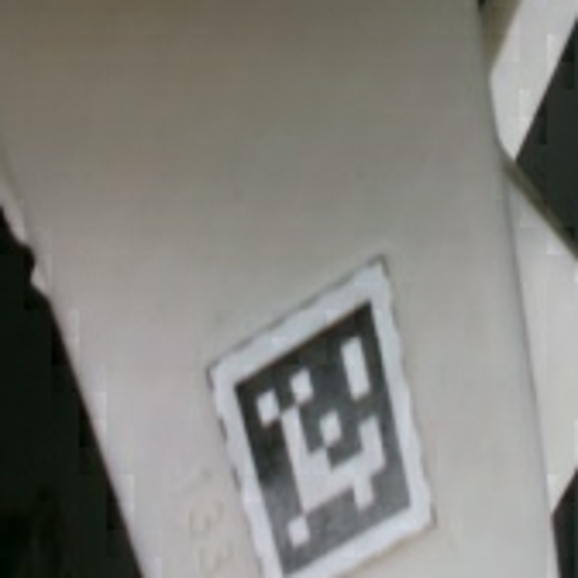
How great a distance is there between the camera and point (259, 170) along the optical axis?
2.67 inches

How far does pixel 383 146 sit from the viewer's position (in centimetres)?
6.7

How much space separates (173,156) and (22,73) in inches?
0.71

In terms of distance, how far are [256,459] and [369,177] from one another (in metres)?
0.03

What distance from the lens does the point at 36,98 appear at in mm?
65

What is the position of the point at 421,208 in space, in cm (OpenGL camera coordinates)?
(1.7, 0.6, -6.9)

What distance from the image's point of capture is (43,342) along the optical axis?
0.839 feet

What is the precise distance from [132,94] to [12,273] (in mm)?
211

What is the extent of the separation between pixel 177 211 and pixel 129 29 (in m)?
0.01

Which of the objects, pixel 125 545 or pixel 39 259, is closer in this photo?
pixel 39 259

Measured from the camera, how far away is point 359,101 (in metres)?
0.07

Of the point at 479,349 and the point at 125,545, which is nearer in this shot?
the point at 479,349

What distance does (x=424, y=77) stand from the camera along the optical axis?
0.07 meters

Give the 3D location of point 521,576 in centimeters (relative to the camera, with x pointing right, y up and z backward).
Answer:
(3.5, -2.4, -8.2)

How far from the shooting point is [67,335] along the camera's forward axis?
0.239 ft

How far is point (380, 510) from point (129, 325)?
1.50 inches

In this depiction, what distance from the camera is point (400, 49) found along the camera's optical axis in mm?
65

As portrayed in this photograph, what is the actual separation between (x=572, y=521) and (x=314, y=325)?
0.27m

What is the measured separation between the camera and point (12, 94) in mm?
65

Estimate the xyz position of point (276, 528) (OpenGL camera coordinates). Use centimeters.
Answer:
(-0.2, -2.0, -8.0)
